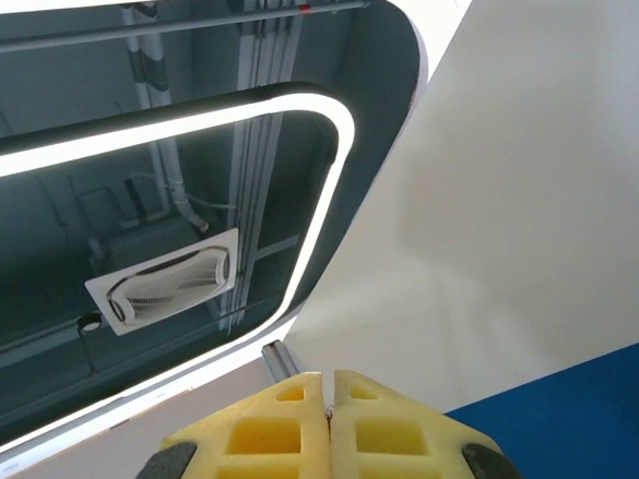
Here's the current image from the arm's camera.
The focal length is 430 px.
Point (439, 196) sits 0.29 metres from the camera.
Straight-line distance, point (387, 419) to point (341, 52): 2.66 metres.
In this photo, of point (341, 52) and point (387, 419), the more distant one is point (341, 52).
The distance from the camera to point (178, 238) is 2.66 metres.
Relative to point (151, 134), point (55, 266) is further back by 1.25 metres.
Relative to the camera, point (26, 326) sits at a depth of 2.95 metres.
